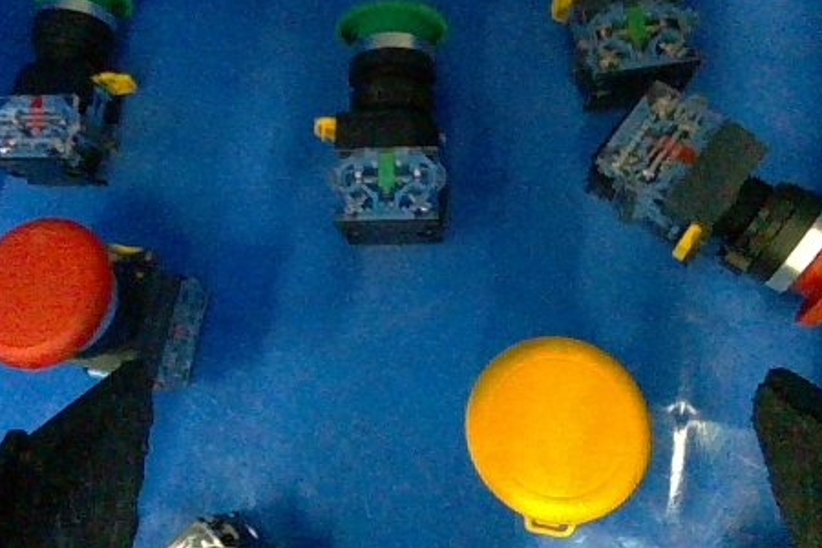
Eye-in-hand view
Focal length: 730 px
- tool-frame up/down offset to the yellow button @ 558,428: 3.6 cm down
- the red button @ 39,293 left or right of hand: left
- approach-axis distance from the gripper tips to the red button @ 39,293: 6.4 cm
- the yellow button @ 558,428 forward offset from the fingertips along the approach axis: 2.6 cm
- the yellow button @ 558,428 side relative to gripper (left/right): right
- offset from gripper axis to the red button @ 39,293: 8.9 cm left, 3.1 cm down
